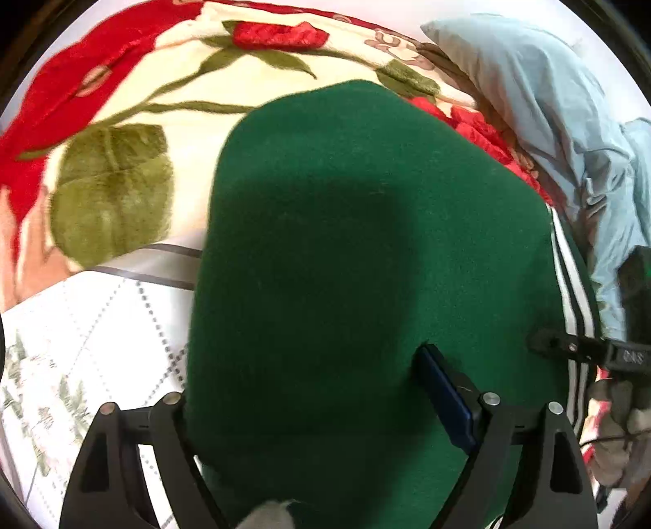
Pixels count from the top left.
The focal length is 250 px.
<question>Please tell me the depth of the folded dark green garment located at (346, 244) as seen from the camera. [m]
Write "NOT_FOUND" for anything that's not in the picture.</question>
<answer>0.095 m</answer>
